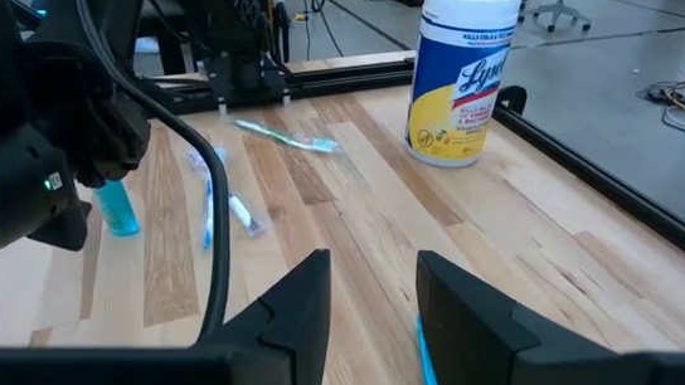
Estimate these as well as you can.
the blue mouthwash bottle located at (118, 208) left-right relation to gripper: left
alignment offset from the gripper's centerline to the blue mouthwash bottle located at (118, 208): left by 232 mm; down by 100 mm
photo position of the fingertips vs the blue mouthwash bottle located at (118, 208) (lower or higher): lower
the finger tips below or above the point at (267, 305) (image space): above
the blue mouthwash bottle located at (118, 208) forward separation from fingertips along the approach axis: 289 mm
